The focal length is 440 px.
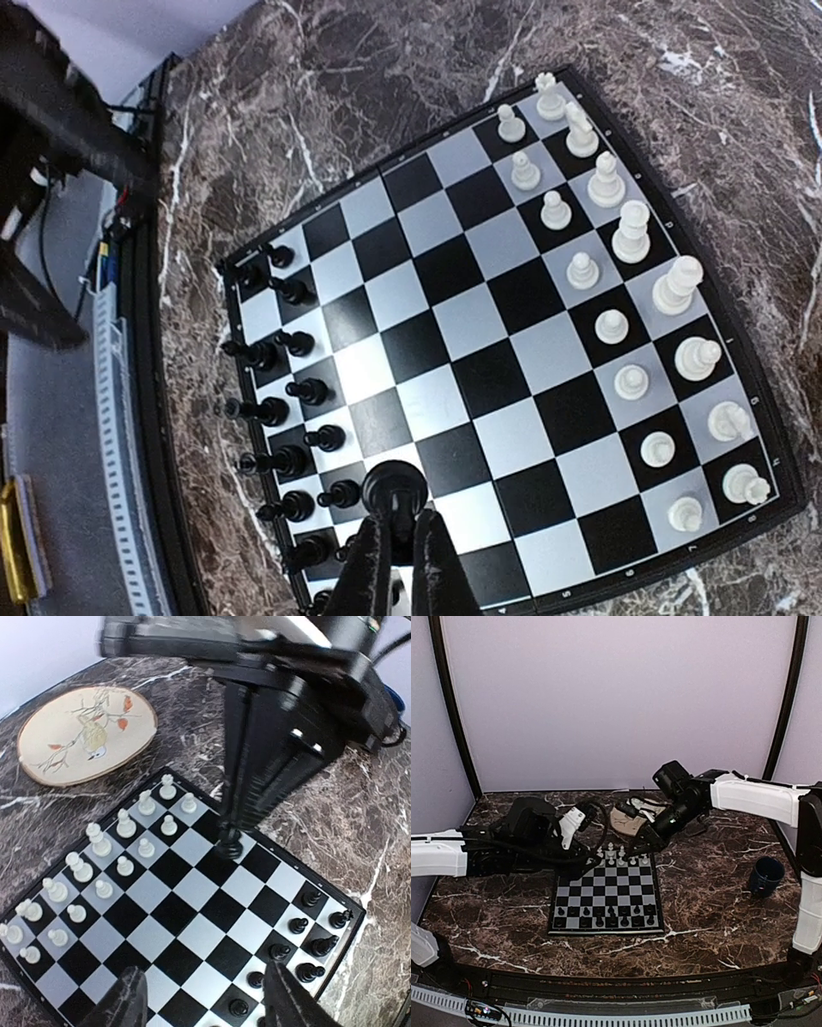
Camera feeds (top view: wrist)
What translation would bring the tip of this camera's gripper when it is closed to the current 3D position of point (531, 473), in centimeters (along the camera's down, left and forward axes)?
(2.5, -6.2, 9.8)

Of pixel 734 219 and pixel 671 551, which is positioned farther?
pixel 734 219

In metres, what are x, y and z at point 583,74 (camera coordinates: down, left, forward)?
(-0.153, -0.121, 0.244)

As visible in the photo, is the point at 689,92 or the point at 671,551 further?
the point at 689,92

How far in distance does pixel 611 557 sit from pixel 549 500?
0.141 ft

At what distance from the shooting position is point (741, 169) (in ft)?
0.620

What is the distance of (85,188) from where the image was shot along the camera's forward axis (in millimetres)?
533

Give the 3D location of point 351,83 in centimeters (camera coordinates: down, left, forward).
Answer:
(-18.6, 3.9, 32.9)

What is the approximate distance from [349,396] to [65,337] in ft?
0.542

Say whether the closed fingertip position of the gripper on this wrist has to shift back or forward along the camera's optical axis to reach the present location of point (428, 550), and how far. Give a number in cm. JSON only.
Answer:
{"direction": "back", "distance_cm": 1.8}

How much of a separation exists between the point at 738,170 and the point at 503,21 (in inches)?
7.99

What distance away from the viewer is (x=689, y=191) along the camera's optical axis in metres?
0.202

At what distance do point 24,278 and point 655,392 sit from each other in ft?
0.828

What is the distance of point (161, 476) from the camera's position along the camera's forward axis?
31.9 cm

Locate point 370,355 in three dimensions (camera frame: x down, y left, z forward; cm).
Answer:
(2.5, 1.6, 24.2)

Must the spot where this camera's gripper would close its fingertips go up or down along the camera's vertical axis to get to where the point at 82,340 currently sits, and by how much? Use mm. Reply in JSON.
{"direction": "up", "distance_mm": 43}

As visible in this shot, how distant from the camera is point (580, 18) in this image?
25.4 centimetres

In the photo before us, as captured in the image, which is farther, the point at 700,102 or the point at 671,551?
the point at 700,102

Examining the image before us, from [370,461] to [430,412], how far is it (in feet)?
0.143

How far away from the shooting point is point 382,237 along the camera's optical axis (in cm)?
25.8

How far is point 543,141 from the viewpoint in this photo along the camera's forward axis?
0.228 meters

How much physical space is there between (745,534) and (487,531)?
0.127 metres

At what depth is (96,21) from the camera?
424mm

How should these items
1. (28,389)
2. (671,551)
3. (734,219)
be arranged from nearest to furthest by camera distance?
(671,551) < (734,219) < (28,389)

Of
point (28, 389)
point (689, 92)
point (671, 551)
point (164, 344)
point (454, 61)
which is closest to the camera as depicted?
point (671, 551)

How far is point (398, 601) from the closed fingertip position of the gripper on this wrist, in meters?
0.149

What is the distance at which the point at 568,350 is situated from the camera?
0.198 m
